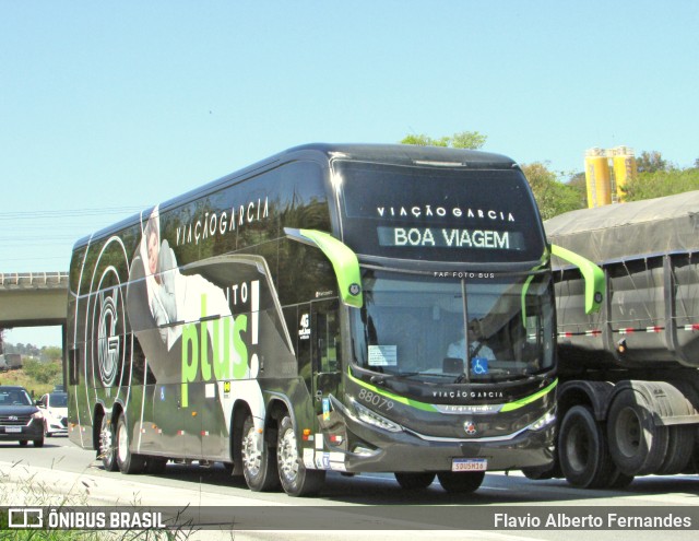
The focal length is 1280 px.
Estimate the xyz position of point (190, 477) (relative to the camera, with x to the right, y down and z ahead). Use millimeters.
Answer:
(-2693, 3498, 21609)

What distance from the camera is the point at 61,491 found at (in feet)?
49.2

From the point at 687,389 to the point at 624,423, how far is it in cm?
105

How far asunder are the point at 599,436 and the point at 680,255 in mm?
2900

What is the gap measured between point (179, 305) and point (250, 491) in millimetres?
3690

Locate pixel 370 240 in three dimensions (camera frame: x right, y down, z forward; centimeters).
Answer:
(24, -33, 1420)

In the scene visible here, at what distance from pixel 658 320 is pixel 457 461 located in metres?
3.20

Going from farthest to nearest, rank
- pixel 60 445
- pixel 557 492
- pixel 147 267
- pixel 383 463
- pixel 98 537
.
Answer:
pixel 60 445
pixel 147 267
pixel 557 492
pixel 383 463
pixel 98 537

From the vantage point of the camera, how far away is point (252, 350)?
1659 cm

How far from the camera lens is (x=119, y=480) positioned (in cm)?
2031

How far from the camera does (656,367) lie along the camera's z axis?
16.1m

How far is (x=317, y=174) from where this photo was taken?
14.8 meters

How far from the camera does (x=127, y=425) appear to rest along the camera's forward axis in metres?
22.2

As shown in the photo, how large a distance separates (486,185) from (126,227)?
31.5 feet

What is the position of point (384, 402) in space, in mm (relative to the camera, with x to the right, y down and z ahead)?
(388, 1443, 13922)

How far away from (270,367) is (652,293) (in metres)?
4.80

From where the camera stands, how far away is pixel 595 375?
17250 millimetres

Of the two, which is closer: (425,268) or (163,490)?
(425,268)

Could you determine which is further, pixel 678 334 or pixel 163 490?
pixel 163 490

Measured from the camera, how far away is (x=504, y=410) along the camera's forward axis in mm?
14344

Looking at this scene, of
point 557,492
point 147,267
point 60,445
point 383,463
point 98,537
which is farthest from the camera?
point 60,445

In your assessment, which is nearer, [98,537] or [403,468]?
[98,537]

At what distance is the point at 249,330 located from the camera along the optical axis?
1666 centimetres
